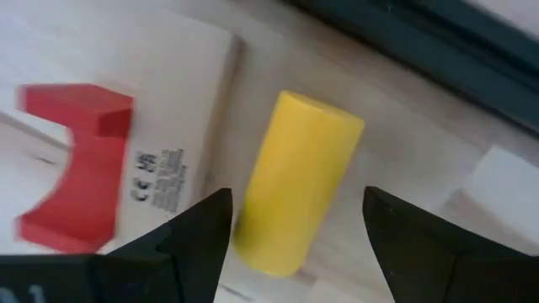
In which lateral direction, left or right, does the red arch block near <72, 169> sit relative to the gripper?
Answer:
Left.
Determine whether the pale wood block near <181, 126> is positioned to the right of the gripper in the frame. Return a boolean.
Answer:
False
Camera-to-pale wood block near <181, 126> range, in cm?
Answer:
10.0 centimetres.
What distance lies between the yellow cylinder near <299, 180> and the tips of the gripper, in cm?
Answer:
2.6 centimetres.
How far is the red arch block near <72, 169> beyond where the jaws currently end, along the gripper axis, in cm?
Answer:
0.6 centimetres.
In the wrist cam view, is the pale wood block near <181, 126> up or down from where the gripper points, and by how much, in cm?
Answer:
3.0 centimetres up.
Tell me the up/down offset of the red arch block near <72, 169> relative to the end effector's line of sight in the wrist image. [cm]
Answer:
1.0 centimetres up.
